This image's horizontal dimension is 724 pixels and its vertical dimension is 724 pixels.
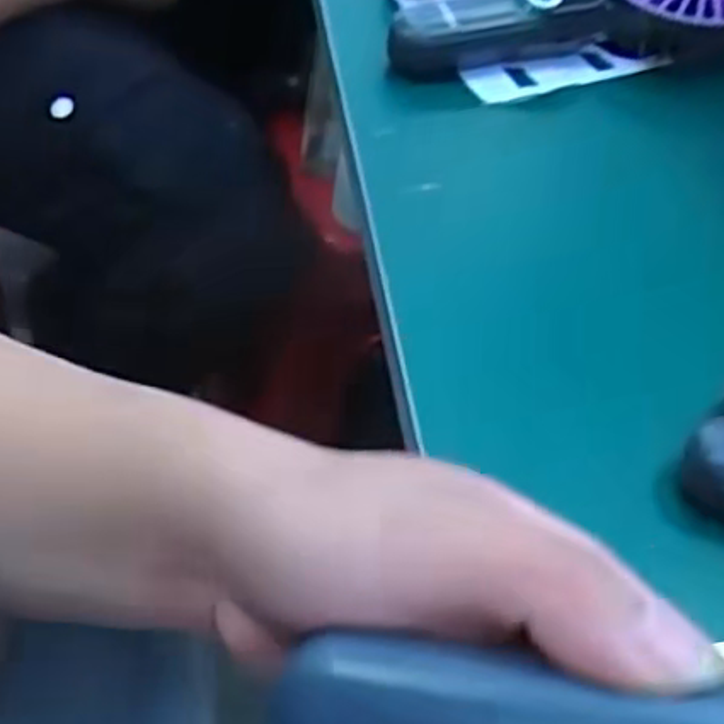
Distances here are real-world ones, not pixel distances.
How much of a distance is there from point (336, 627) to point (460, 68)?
1.165 ft

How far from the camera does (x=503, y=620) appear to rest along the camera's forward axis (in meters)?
0.185

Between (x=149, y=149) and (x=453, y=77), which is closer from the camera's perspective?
(x=453, y=77)

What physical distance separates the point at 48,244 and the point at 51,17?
0.166 m

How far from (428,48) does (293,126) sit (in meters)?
0.423

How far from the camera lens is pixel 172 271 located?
2.502 ft

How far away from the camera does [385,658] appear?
19.3 centimetres

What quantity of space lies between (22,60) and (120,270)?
0.171m

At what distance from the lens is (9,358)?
0.299m

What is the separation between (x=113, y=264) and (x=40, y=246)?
0.060 m

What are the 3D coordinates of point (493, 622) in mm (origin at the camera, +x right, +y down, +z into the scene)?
(25, 50, 186)

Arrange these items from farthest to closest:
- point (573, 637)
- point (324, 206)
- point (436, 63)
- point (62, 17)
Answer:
point (324, 206) > point (62, 17) > point (436, 63) > point (573, 637)

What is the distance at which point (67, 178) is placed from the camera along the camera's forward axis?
697mm

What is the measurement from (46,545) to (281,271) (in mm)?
530

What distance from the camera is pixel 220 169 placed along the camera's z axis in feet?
2.350

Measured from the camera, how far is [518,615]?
184 mm

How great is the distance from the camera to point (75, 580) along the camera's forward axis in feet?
0.851

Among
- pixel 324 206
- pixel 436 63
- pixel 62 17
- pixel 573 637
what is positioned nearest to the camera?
pixel 573 637

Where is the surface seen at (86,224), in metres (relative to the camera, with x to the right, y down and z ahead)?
(-0.211, -0.105, 0.731)

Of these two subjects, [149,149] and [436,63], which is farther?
[149,149]

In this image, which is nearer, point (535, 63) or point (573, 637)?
point (573, 637)

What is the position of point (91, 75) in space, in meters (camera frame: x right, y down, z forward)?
(-0.197, -0.207, 0.702)

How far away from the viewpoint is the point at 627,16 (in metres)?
0.490
